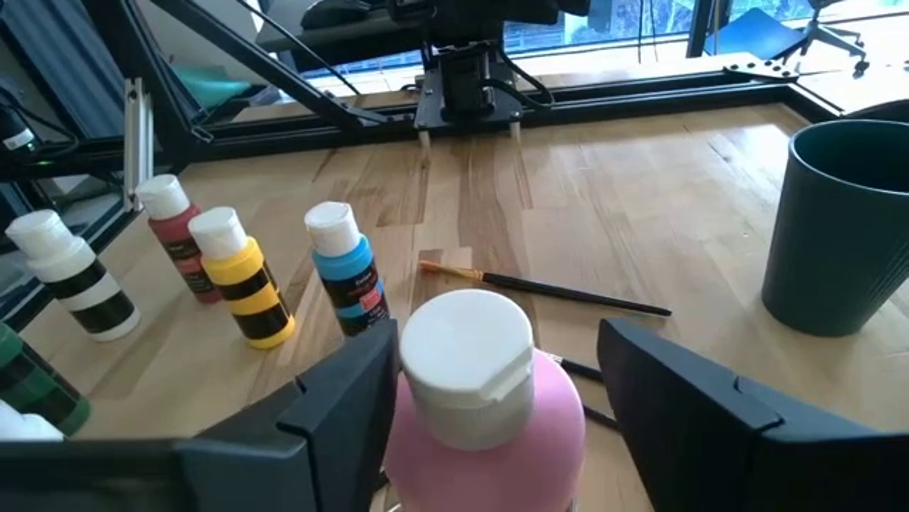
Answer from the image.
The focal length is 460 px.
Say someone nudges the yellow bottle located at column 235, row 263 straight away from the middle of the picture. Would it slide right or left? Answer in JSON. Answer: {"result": "left"}
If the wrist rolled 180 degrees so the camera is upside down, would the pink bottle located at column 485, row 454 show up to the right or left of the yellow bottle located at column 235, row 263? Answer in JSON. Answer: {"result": "left"}
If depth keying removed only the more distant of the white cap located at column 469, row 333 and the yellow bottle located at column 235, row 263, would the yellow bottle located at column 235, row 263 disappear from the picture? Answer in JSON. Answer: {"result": "yes"}
